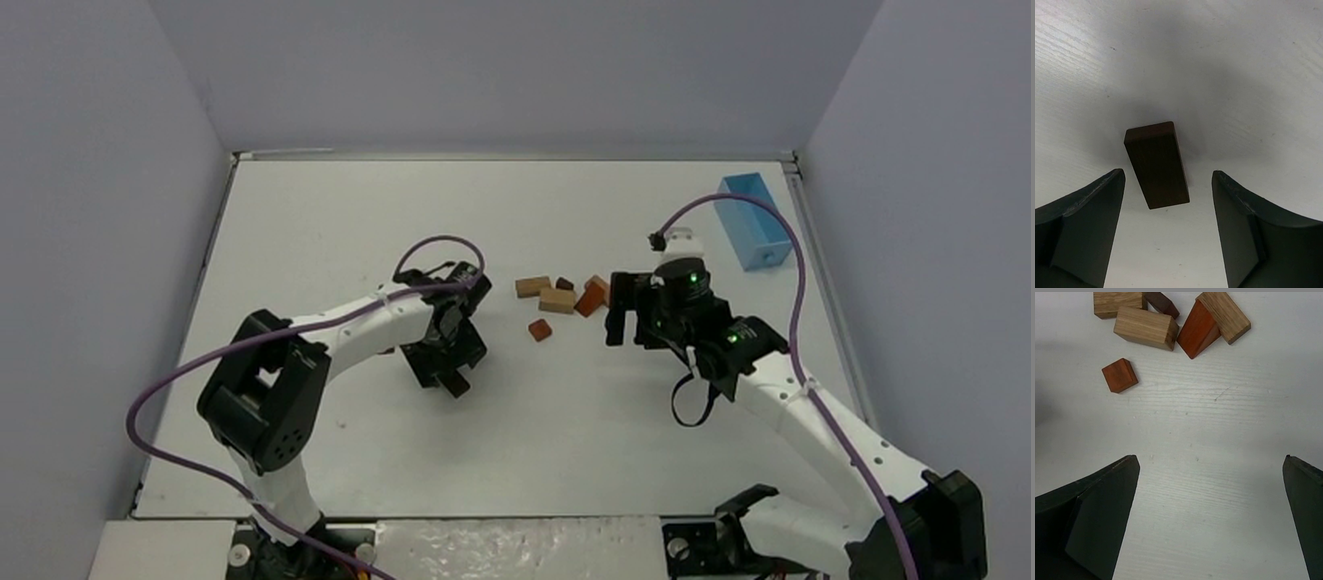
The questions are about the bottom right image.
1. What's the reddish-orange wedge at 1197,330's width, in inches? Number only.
1.4
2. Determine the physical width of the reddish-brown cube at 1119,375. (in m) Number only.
0.032
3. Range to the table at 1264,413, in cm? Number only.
27.5
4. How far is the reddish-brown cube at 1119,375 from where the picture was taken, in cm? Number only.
28.6
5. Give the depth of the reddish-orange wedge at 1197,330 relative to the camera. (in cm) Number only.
26.3
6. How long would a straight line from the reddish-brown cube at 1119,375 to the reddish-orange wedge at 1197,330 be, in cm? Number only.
9.8
